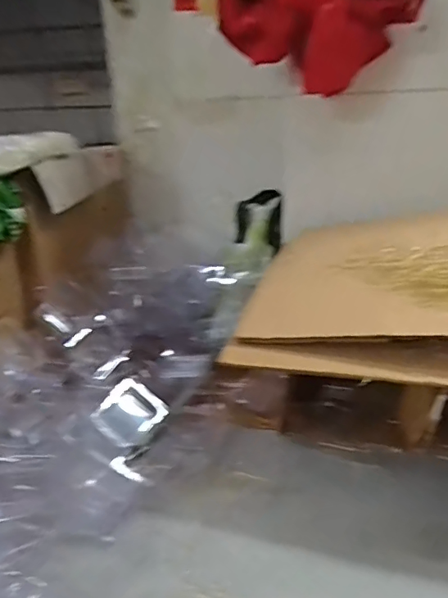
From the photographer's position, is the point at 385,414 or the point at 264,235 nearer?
the point at 385,414

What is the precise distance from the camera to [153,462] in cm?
67.7

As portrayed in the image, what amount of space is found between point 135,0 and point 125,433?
0.825 meters

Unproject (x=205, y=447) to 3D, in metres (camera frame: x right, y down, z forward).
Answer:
(-0.026, 0.210, 0.716)

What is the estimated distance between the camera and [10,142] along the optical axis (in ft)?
2.800

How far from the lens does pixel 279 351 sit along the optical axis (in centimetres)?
57.5

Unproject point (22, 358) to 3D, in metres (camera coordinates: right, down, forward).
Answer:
(-0.283, 0.084, 0.726)

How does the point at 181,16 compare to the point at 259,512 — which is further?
the point at 181,16

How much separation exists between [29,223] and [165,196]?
34.3 centimetres

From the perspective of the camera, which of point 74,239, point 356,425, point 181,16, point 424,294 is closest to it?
point 424,294

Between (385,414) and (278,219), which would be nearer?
(385,414)

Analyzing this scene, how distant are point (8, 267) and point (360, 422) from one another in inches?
22.84

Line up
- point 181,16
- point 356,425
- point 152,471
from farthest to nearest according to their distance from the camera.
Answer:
point 181,16
point 356,425
point 152,471

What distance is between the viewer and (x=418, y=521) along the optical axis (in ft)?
1.799

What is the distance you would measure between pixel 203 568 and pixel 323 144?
2.219 ft

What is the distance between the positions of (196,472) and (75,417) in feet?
0.646

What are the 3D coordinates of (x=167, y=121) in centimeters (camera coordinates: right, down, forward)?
(-11.0, -34.3, 104.1)

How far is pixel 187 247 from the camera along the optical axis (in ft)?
3.735

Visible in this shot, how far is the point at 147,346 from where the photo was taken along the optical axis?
3.215 feet

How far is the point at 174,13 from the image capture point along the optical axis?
1.039 m

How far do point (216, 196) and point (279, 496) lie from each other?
68.3 cm

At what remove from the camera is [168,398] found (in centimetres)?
82.6

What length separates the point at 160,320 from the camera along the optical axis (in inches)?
38.29
